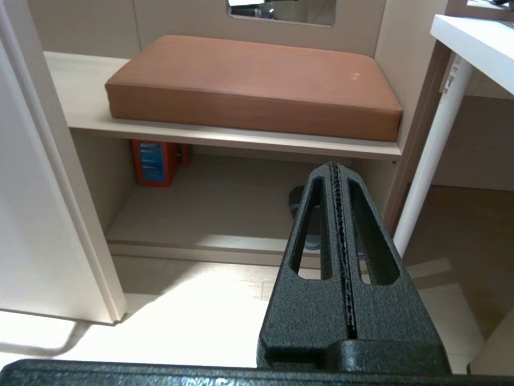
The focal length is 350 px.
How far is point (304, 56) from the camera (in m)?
1.044
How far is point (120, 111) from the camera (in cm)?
77.6
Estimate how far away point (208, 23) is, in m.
1.093
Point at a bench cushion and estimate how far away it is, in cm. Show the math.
Position in the image: (255, 85)
Edge pixels: (115, 73), (396, 98)
Size in the image = √((396 − 115)² + (98 − 73)²) = 282 px
True size ≈ 66.1 cm
Distance = focal length × true size ÷ size in the image = 350 × 66.1 ÷ 282 = 82.0 cm
